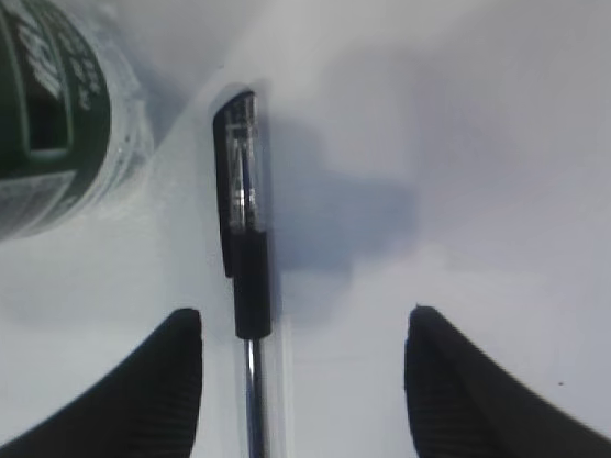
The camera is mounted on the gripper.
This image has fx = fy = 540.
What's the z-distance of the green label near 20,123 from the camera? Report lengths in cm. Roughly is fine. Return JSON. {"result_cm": 8}
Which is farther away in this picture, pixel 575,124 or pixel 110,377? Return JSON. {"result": "pixel 575,124"}
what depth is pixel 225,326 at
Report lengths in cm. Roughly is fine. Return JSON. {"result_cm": 16}
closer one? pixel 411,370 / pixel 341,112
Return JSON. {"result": "pixel 411,370"}
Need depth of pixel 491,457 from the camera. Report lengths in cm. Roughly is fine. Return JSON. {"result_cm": 8}
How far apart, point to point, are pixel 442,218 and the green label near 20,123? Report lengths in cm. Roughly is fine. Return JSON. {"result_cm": 11}
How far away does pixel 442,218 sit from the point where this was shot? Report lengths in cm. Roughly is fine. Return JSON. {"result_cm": 16}
